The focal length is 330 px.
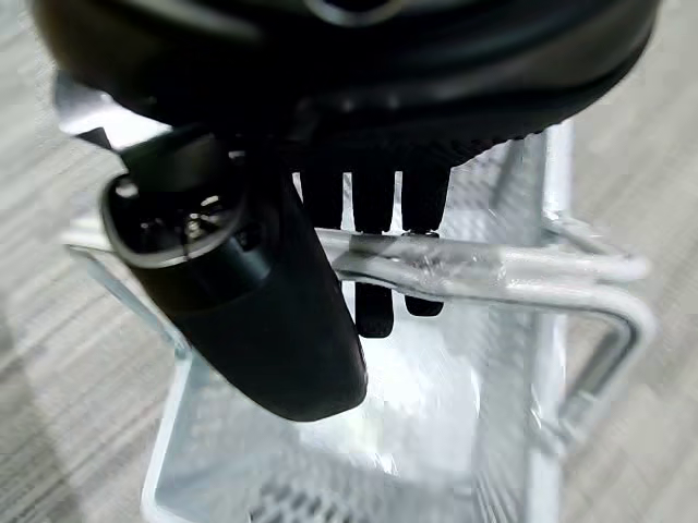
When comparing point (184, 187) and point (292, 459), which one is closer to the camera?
point (184, 187)

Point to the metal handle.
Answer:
(491, 267)

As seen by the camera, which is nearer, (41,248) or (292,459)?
(292,459)

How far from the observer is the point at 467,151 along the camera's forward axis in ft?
0.215

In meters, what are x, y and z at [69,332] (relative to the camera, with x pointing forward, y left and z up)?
(0.753, 0.639, -0.140)

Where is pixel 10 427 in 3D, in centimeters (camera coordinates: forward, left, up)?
(66.9, 70.2, -32.4)

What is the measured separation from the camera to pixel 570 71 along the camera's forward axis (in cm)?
4.8

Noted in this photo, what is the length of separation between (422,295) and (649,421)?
65.2 centimetres

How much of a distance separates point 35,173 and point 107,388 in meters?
0.814

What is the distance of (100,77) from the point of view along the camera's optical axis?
0.048 metres

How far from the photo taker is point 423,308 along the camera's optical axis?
0.123 metres

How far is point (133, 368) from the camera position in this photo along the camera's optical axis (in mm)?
690

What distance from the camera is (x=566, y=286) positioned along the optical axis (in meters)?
0.088

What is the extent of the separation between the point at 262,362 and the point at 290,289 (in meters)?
0.021

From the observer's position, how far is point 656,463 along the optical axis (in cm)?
48.1

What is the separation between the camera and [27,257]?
876 millimetres

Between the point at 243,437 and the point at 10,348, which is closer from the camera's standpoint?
the point at 243,437

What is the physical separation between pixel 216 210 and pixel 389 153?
0.034 meters
